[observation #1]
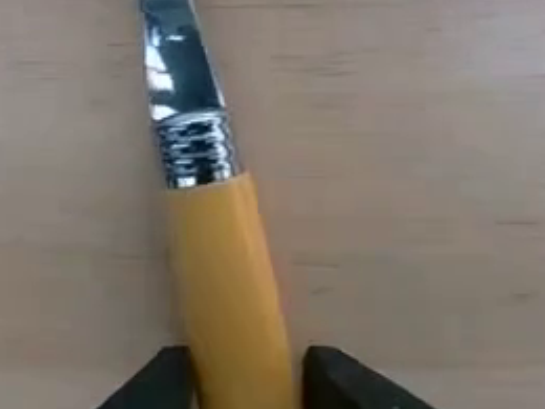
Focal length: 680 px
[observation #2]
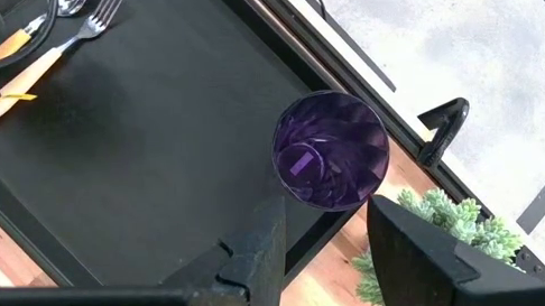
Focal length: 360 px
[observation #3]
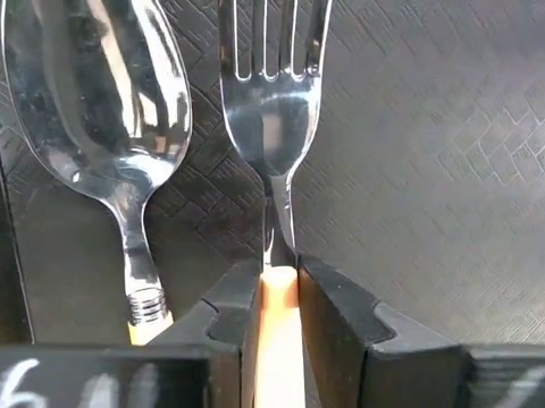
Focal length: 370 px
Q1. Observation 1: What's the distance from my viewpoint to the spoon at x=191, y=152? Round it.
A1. Somewhere near 10cm.

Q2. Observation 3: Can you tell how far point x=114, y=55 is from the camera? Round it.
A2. 9cm, roughly.

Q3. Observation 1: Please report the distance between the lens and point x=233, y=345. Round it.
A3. Approximately 10cm.

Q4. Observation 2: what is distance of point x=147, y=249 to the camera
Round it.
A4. Point x=147, y=249 sits about 40cm away.

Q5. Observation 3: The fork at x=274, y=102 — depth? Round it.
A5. I'd estimate 9cm.

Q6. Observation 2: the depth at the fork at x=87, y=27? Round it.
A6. Looks like 43cm.

